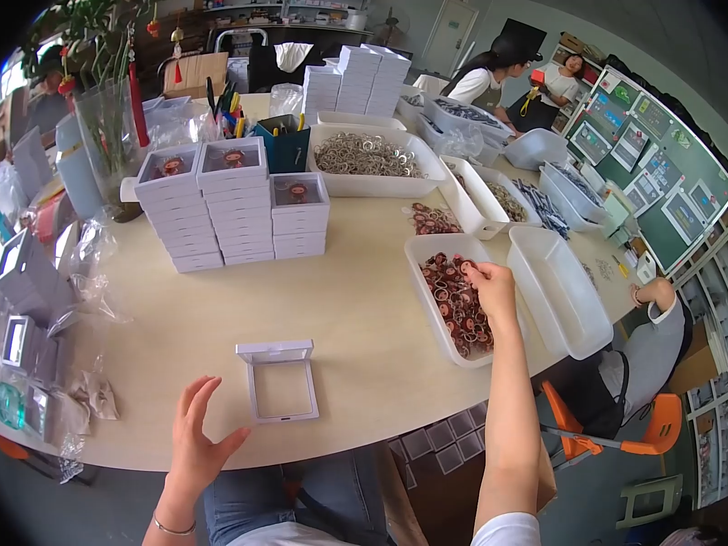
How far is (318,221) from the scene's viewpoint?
1.416 feet

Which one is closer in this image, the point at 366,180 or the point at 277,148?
the point at 277,148

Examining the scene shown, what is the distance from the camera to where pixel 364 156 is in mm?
628

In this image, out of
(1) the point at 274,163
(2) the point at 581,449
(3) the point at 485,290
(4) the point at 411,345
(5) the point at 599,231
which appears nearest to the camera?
(3) the point at 485,290

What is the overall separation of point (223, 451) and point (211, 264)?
0.969 feet

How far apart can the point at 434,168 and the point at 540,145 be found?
0.611m

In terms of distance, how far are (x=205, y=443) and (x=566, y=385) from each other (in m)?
1.010

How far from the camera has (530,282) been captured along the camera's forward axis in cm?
50.1

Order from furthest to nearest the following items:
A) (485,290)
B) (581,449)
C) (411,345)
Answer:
(581,449)
(411,345)
(485,290)

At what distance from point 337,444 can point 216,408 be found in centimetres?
17.4

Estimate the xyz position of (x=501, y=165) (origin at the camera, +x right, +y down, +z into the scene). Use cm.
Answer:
(56.8, -45.5, 101.1)

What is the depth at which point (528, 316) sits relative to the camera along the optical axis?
1.693 feet

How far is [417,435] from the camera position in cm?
81.1

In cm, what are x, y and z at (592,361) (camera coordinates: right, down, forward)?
(72.8, 27.6, 64.1)

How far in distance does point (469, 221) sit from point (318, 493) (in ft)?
2.183

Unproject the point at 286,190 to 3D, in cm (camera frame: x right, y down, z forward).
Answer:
(-12.3, -13.1, 42.2)

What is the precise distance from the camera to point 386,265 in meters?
0.515

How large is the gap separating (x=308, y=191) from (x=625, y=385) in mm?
990

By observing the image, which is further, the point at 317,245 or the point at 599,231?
the point at 599,231

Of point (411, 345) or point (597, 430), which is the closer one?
point (411, 345)

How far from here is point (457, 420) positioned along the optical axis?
2.823 ft

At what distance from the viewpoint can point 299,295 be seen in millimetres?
447

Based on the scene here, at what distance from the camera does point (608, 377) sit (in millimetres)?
563
